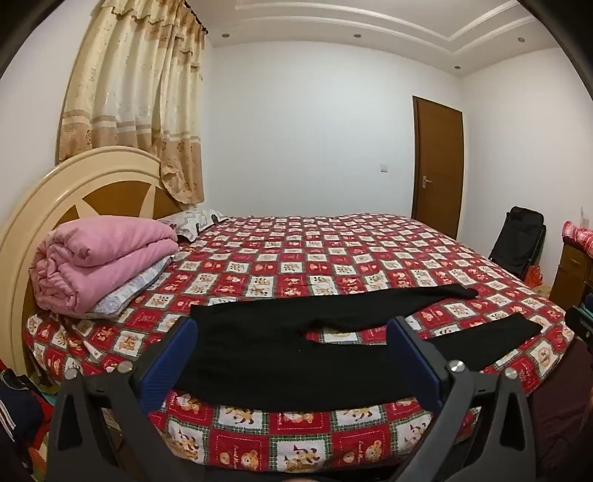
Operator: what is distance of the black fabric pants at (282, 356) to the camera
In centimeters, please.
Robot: 39.8 cm
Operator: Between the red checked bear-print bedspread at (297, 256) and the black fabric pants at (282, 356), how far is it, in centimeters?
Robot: 53.5 cm
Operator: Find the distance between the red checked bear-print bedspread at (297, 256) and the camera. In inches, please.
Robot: 35.4 in
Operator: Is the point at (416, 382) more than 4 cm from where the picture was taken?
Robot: yes
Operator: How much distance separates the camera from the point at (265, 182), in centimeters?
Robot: 245.1 cm
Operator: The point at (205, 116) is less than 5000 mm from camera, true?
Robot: yes
